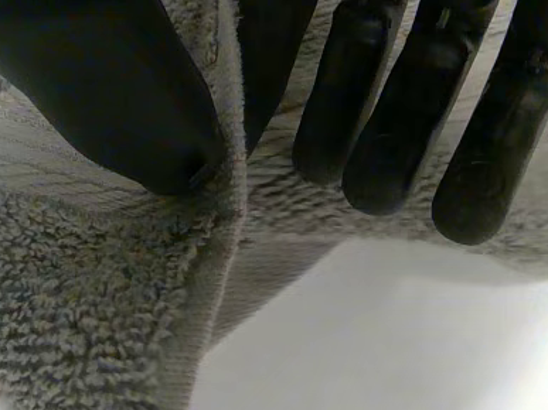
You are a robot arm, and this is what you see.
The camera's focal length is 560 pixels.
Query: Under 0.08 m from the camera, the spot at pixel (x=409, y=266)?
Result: nope
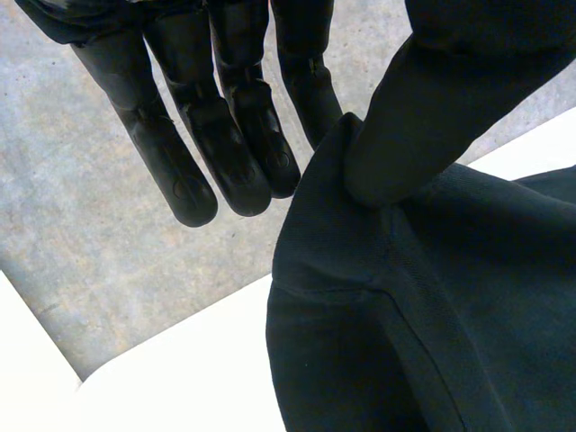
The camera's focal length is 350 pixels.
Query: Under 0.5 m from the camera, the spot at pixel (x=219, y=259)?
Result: nope
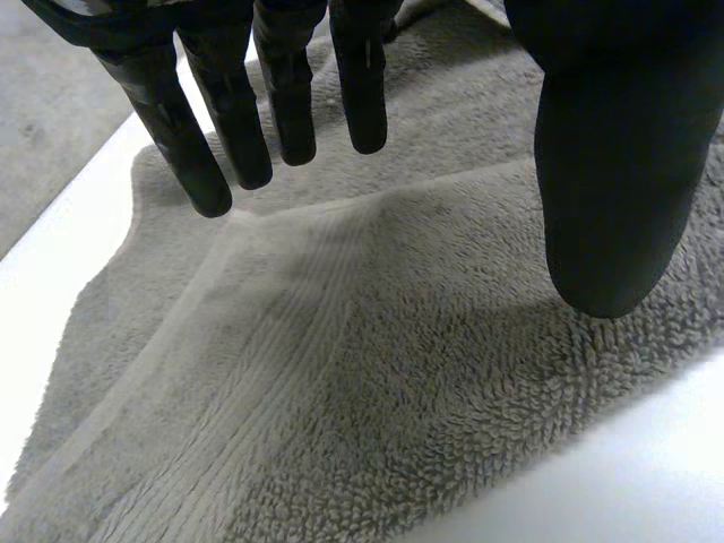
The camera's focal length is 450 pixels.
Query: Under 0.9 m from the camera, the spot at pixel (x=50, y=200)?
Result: yep
